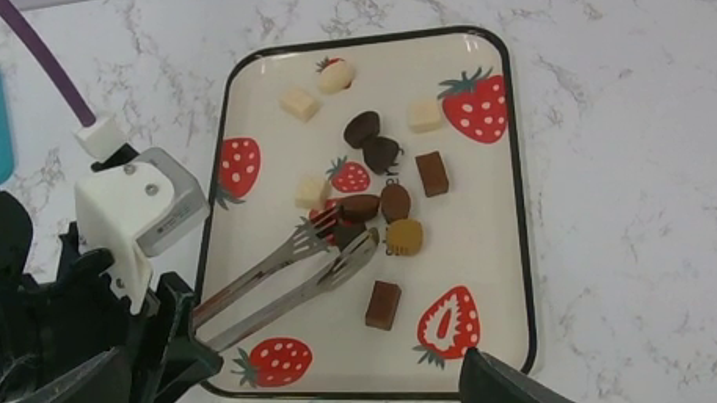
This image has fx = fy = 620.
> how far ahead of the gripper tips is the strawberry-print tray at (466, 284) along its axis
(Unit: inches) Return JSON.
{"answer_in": 8.9}
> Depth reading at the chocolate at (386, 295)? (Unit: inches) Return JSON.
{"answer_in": 18.6}
